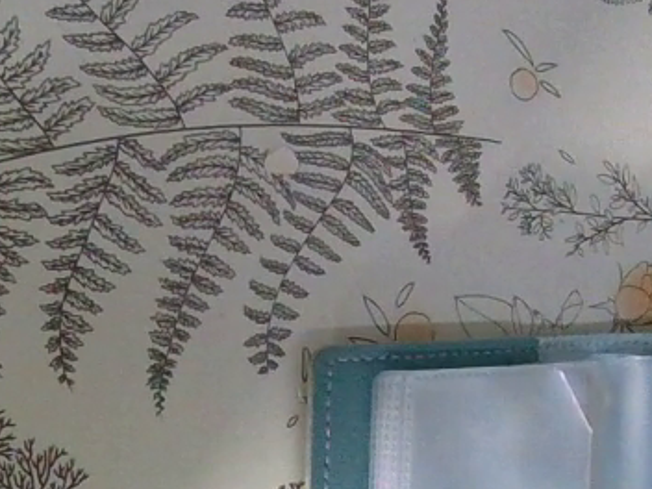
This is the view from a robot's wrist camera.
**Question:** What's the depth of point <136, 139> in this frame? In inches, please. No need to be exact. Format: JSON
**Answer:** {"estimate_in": 5}

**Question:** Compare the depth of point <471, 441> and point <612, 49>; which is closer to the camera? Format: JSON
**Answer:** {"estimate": "point <471, 441>"}

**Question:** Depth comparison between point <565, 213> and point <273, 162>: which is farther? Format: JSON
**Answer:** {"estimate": "point <565, 213>"}

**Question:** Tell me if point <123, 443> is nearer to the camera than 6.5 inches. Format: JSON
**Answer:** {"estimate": true}

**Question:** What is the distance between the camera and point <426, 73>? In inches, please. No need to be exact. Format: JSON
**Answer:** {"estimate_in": 6}

